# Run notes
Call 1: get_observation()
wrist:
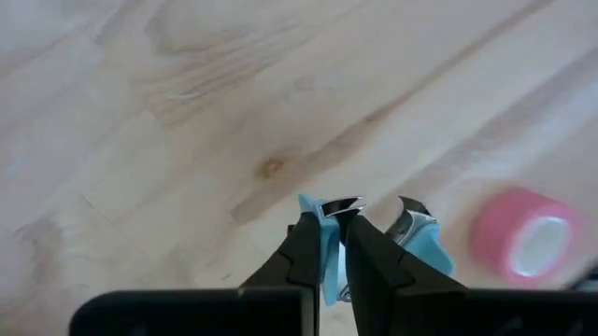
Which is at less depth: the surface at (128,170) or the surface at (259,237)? surface at (128,170)
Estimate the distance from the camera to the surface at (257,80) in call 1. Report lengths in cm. 13.4
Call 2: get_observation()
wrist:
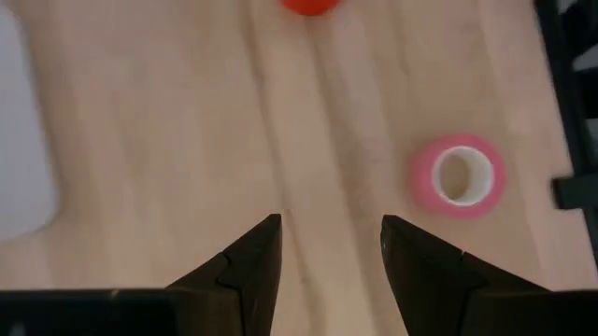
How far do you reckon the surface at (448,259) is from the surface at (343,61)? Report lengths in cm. 19.8
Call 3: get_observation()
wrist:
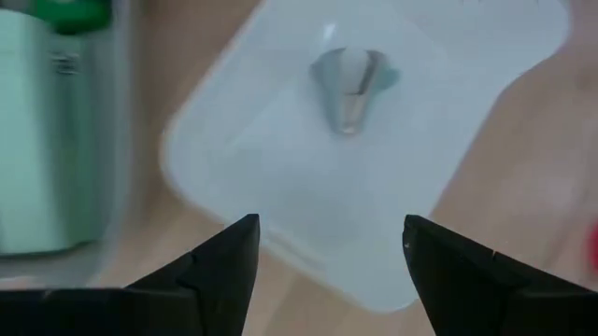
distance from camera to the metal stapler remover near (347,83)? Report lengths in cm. 19.5
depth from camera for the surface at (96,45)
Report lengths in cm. 18.1
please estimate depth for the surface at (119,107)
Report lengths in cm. 18.5
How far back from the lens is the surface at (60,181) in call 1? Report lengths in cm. 12.5
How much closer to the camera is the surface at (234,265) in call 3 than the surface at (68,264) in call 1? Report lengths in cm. 5.9
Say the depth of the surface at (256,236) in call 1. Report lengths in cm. 15.8
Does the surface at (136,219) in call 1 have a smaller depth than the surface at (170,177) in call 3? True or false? True
